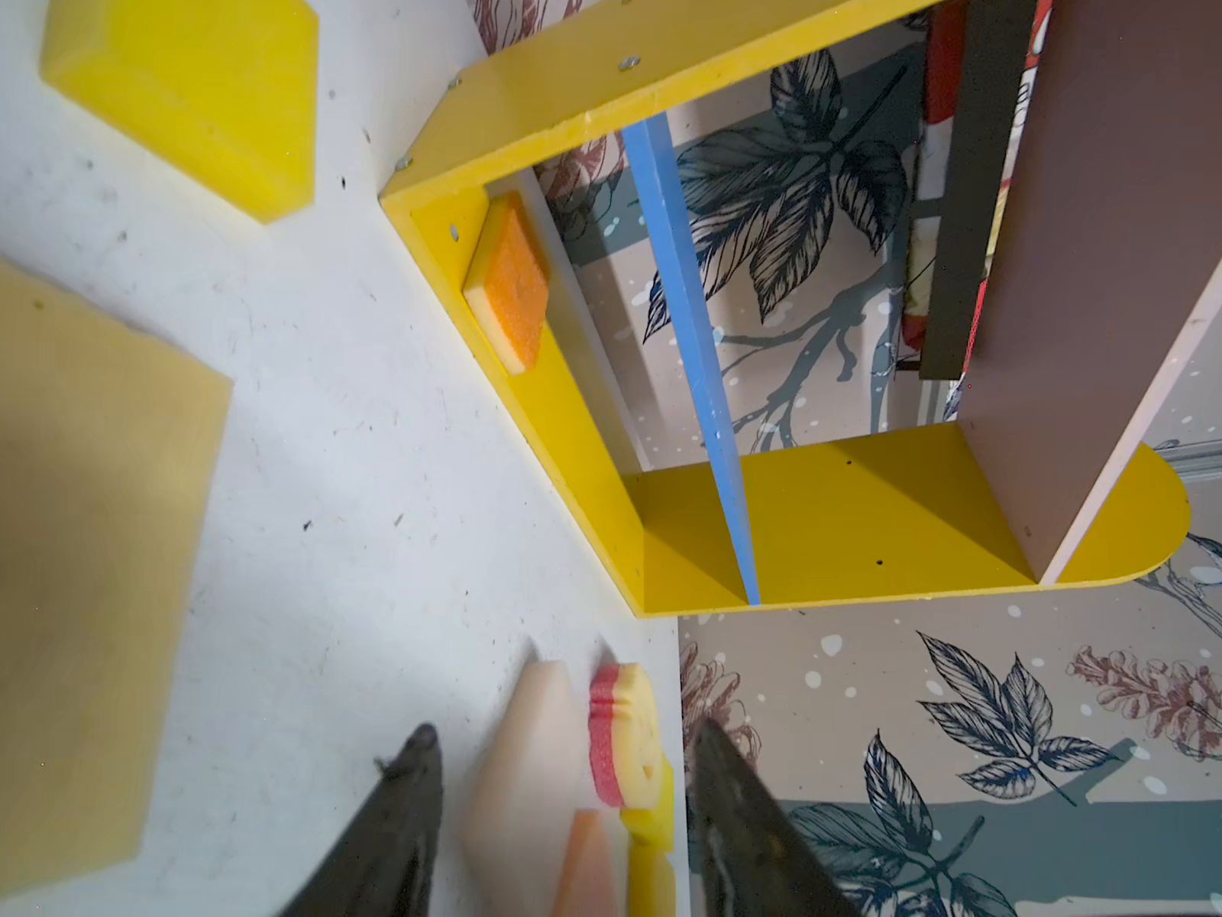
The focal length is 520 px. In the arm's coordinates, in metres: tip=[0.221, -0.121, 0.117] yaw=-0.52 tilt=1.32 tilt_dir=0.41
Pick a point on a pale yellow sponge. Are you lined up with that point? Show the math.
Pale yellow sponge: at (9, 539)
Where the gripper would land, going straight down: (133, 734)
Offset right in the picture ~ -0.047 m
Offset up in the picture ~ 0.035 m
Picture right, in the arm's axes = (cos(yaw), sin(yaw)) = (cos(-0.52), sin(-0.52)) = (0.868, -0.497)
Picture up, in the arm's axes = (-sin(yaw), cos(yaw)) = (0.497, 0.868)
Move = offset right * picture right + offset up * picture up = -0.047 * (0.868, -0.497) + 0.035 * (0.497, 0.868) = (-0.023, 0.054) m
Goal = tip + move = (0.221, -0.121) + (-0.023, 0.054) = (0.198, -0.067) m
Distance to move = sqrt((-0.023)**2 + 0.054**2) = 0.059 m
Lined up (within 0.02 m)? 0.059 >= 0.02, so no
